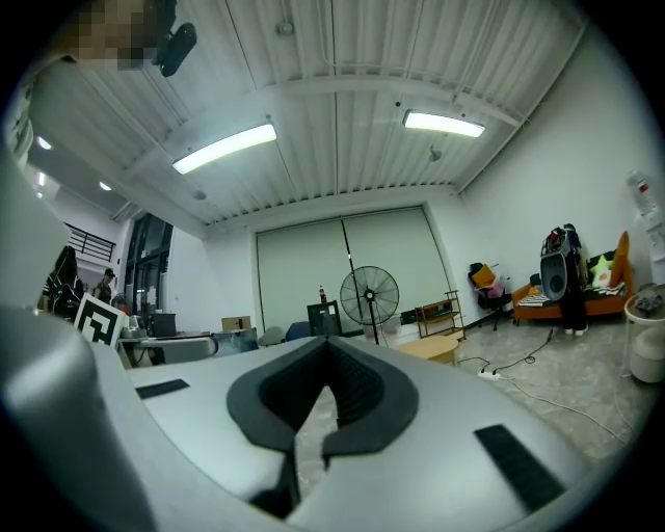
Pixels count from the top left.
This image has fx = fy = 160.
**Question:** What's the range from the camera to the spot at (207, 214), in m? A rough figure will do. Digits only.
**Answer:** 2.5

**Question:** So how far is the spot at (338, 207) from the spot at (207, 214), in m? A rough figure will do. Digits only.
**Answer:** 2.5

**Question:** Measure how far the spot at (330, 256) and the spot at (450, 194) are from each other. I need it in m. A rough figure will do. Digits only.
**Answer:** 2.9

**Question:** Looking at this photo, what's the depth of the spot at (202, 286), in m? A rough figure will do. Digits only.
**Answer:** 2.6

